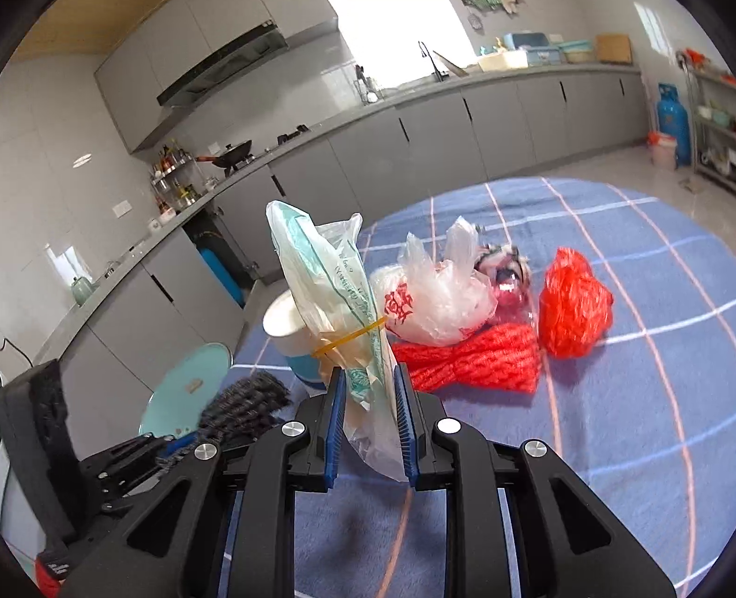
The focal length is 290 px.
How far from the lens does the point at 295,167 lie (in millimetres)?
1559

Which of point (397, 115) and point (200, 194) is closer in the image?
point (397, 115)

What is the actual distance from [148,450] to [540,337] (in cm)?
27.8

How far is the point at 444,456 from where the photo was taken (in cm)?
6.9

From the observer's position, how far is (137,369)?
0.752m

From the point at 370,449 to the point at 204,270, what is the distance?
58.71 inches

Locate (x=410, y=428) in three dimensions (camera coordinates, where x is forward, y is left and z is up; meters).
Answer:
(0.079, -0.013, -0.038)

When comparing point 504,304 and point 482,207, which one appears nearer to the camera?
point 504,304

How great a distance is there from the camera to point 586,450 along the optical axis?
11.5 centimetres

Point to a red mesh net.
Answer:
(478, 360)

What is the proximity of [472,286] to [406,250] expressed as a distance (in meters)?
0.048

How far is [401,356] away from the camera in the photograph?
0.199 metres

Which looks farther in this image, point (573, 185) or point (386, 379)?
point (573, 185)

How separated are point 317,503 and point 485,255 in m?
0.223

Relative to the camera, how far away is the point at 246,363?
0.983ft

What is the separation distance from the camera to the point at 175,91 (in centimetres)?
118.2

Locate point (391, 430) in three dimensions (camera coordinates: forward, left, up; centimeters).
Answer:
(12.6, -1.1, -6.2)

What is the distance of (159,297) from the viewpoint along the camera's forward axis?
0.966 metres
